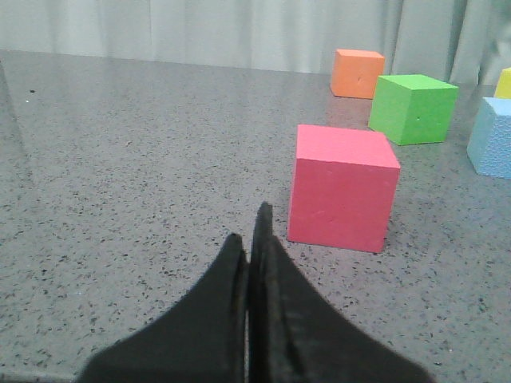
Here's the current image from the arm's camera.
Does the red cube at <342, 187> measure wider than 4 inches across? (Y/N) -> N
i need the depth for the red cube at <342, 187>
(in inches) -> ~9 inches
